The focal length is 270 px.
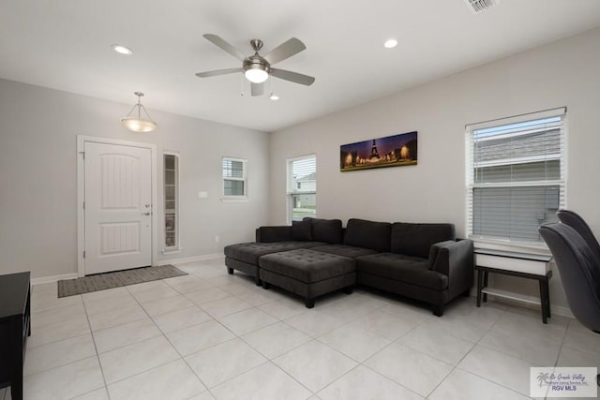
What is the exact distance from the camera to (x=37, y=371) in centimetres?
187

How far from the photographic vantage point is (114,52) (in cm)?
296

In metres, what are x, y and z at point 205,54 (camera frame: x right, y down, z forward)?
(-1.03, -1.59, 2.98)

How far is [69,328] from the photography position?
2.51m

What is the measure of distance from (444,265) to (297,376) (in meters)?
1.84

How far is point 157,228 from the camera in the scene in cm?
482

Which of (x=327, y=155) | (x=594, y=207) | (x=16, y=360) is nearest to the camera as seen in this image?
(x=16, y=360)

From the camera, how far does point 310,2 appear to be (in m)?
2.21

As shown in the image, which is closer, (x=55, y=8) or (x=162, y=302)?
(x=55, y=8)

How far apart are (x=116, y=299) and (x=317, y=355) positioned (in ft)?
8.53

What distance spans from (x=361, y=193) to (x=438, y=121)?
1.54 meters

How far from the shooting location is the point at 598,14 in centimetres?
237

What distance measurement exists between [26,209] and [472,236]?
19.3ft

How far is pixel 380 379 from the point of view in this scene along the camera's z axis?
1.78 meters

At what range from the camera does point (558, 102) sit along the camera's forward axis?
8.97ft

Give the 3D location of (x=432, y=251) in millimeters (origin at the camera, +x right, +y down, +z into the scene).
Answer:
(1395, 542, 2869)

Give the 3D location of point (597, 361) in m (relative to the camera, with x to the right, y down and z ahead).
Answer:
(2.13, 1.16, 1.96)

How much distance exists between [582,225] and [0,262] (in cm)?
628

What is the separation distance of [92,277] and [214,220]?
2.12 m

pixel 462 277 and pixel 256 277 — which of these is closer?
pixel 462 277

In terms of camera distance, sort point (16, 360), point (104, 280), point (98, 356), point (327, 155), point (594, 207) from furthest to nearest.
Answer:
point (327, 155) → point (104, 280) → point (594, 207) → point (98, 356) → point (16, 360)

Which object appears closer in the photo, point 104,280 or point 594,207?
point 594,207

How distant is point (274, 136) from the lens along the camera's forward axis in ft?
20.8
